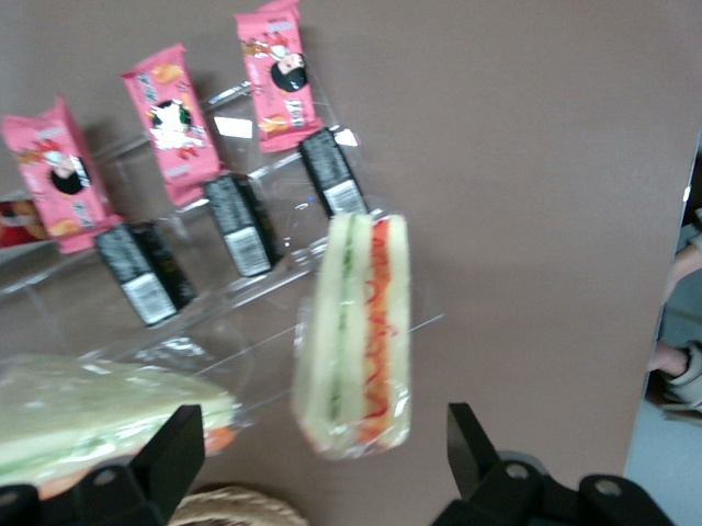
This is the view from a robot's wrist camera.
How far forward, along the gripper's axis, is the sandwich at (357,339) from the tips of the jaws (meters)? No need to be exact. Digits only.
0.07
